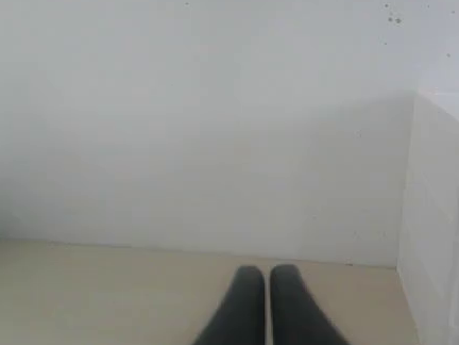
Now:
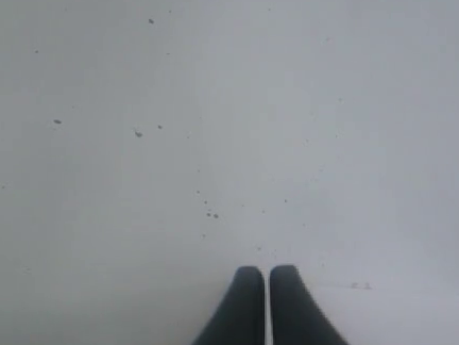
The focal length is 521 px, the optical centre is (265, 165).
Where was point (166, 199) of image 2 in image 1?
[344, 6]
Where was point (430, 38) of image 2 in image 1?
out of view
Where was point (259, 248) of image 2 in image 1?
[448, 56]
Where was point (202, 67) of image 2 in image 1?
out of view
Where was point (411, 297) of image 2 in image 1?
out of view
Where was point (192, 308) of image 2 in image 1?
[375, 123]
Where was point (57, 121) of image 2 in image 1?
out of view
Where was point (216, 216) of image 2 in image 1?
[398, 21]
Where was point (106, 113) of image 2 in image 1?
out of view
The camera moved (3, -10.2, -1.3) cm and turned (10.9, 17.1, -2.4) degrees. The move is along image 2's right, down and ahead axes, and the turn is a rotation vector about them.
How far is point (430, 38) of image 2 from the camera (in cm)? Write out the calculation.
In image 1: out of view, so can't triangulate
Estimated depth ≈ 62.4 cm
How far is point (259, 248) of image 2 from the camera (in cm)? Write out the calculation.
In image 1: (448, 56)
Lens distortion: small
Without the rotation = (448, 56) rotated by (-10.9, -17.1, 2.4) degrees = (285, 165)
Disparity in y = 165 − 248 = -83 px
Pixels from centre = 165 − 165 = 0 px
Depth = (focal length × move down − pixels from centre × move ahead) ÷ disparity = (521 × (-10.2) − 0 × (-1.3)) ÷ (-83) = (-5314.2 − 0) ÷ (-83) = -5314.2 ÷ (-83) = 64.0 cm
